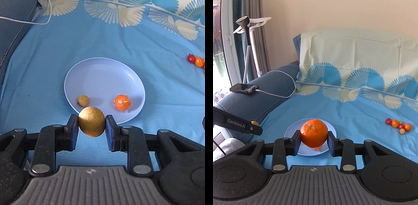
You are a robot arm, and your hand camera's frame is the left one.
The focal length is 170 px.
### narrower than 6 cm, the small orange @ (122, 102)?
Yes.

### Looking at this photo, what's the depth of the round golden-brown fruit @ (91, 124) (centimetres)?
About 13.1 cm.

